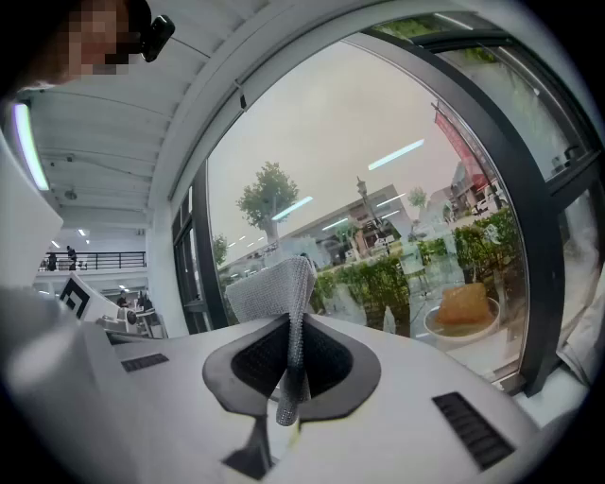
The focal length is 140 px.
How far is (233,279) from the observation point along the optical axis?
3.338ft

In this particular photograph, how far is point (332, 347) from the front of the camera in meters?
0.08

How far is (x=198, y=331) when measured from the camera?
1.27 m

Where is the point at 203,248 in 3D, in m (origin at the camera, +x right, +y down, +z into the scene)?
(-0.754, 0.053, 0.992)

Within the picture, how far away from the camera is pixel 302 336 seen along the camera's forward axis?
0.303ft

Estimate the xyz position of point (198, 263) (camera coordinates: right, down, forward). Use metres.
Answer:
(-0.768, 0.165, 0.933)

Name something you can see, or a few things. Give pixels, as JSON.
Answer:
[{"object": "glass", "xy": [359, 181]}, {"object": "cloth", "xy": [276, 288]}]

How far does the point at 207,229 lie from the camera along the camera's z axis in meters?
1.06

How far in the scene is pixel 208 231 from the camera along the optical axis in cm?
106.1

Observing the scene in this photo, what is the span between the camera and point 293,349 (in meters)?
0.09

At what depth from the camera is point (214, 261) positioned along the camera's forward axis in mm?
1021
